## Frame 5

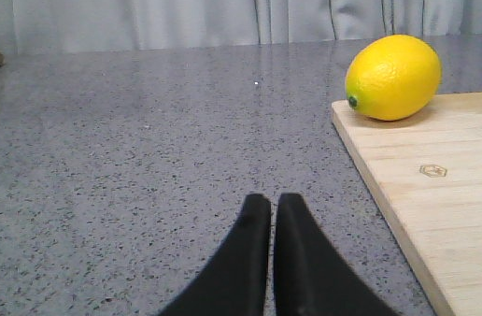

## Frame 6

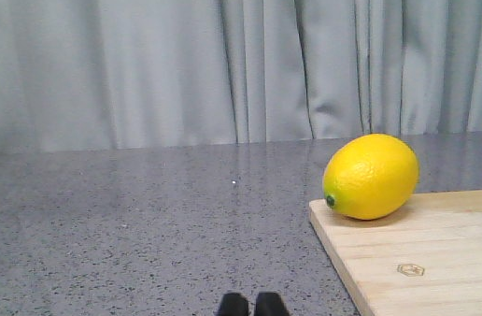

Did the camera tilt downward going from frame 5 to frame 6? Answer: no
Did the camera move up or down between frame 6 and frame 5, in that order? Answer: down
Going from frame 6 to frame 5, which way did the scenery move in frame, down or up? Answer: up
